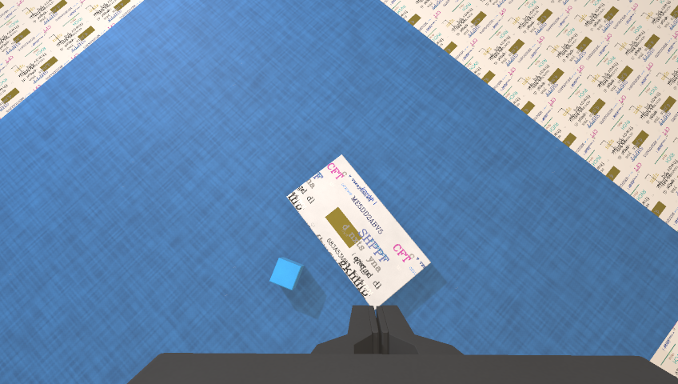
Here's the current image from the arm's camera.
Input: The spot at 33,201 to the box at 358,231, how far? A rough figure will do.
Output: Around 48 centimetres.
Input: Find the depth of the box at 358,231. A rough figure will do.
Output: Around 40 centimetres.
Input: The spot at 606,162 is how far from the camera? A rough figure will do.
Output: Around 136 centimetres.
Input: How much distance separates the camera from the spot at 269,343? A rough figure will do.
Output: Around 39 centimetres.
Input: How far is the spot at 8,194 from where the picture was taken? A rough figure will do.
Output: Around 44 centimetres.
